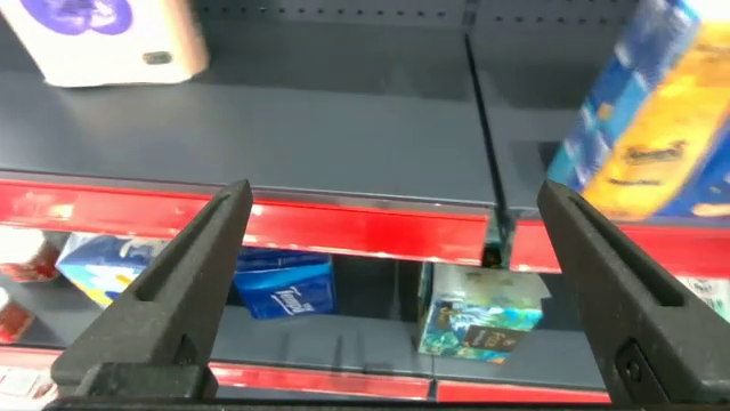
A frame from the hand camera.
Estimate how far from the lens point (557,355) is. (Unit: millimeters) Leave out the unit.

613

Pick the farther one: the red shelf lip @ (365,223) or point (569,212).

red shelf lip @ (365,223)

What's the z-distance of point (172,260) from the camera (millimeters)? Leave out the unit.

89

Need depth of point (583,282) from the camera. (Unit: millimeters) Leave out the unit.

101

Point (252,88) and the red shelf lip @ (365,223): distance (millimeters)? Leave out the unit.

198

